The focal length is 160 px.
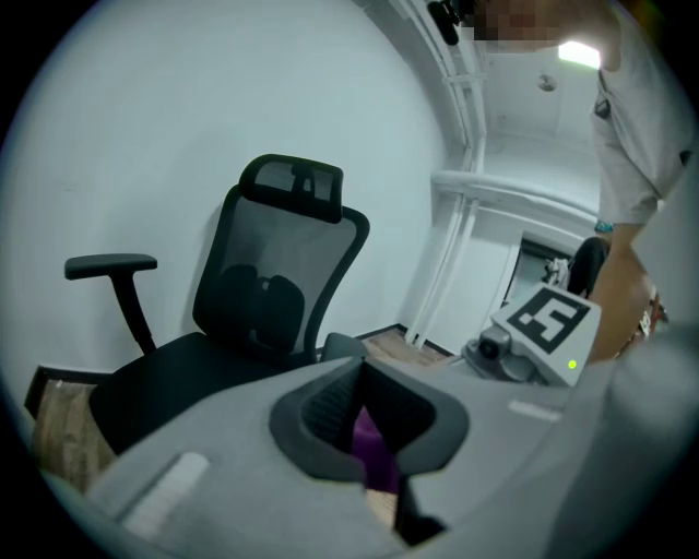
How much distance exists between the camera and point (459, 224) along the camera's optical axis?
207.8cm

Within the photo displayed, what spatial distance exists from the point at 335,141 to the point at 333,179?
0.809 metres

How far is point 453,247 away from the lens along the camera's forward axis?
2147 mm

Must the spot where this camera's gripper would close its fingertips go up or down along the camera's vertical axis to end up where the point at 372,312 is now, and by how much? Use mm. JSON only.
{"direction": "down", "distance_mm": 359}

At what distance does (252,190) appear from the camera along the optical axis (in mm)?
396

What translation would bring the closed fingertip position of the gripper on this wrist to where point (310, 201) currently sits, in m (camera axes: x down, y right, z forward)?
(-0.281, -0.129, 0.326)

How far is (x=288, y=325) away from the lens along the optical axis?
0.438 m

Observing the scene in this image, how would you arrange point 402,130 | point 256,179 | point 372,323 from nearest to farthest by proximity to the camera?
point 256,179
point 402,130
point 372,323

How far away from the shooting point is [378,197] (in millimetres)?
1396

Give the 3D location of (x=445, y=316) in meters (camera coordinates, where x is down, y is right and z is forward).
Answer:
(0.564, 1.454, 2.365)

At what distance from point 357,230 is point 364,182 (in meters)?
0.985

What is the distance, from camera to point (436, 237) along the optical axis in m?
2.487

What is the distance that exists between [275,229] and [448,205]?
2.847m

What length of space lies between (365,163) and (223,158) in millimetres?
1001

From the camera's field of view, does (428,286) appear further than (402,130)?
Yes

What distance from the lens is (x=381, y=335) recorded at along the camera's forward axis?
2.419 m

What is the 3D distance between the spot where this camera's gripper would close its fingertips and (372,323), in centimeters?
213.1

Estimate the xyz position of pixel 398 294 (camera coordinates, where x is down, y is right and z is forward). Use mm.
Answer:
(209, 682, 2422)

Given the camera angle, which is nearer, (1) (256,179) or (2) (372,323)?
(1) (256,179)

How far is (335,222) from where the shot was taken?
0.465 m

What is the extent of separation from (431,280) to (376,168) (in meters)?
1.717

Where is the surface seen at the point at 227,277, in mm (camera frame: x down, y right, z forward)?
(-7, -358, 404)

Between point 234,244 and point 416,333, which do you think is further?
point 416,333

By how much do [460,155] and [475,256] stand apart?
1.695 metres

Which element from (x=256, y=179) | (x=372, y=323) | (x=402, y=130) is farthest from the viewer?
(x=372, y=323)

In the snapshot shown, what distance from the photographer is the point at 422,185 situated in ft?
6.149

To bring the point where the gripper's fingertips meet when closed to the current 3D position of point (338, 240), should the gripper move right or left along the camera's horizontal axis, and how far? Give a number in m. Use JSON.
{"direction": "left", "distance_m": 0.052}
